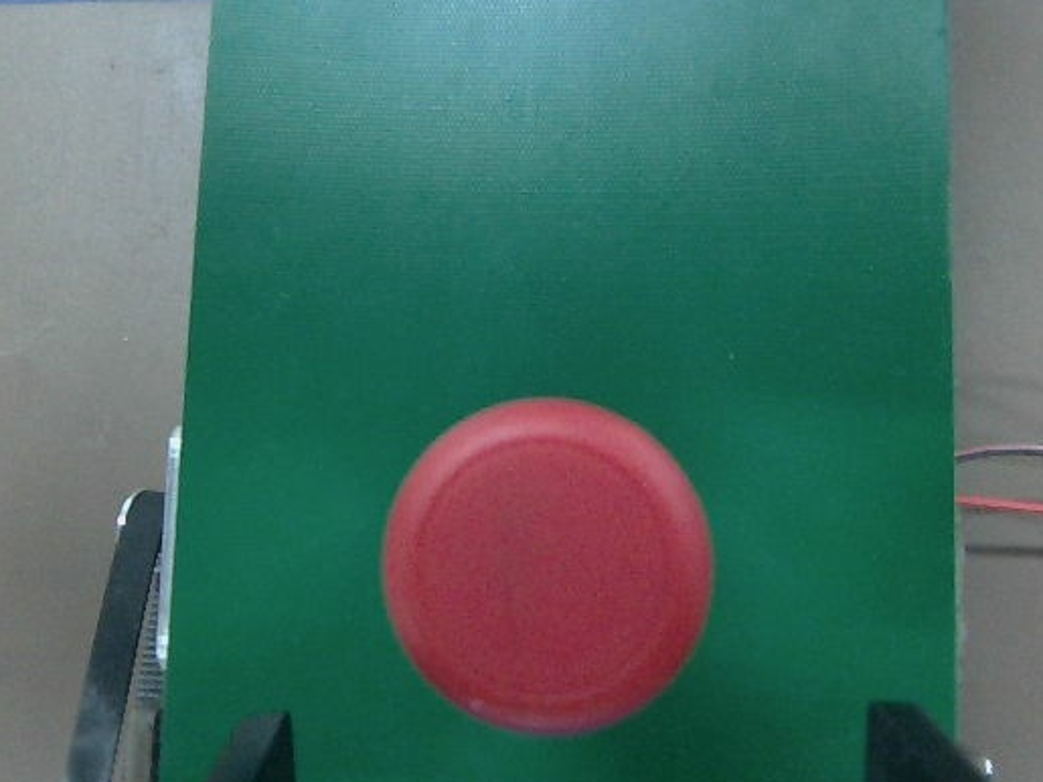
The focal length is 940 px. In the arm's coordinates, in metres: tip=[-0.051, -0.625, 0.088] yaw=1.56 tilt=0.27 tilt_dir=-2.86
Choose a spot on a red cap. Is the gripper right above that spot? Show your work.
Red cap: at (547, 541)
Going straight down, the gripper lands at: (573, 728)
Error right in the image ≈ -0.002 m
Error up in the image ≈ 0.032 m
Image right, in the arm's axes = (cos(yaw), sin(yaw)) = (cos(1.56), sin(1.56)) = (0.011, 1.000)
Image up, in the arm's axes = (-sin(yaw), cos(yaw)) = (-1.000, 0.011)
Move = error right × image right + error up × image up = -0.002 × (0.011, 1.000) + 0.032 × (-1.000, 0.011) = (-0.032, -0.002) m
New position = tip + move = (-0.051, -0.625) + (-0.032, -0.002) = (-0.083, -0.627) m
Length of the move = √((-0.032)² + (-0.002)²) = 0.032 m
Lined up (within 0.02 m)? 0.032 ≥ 0.02, so no
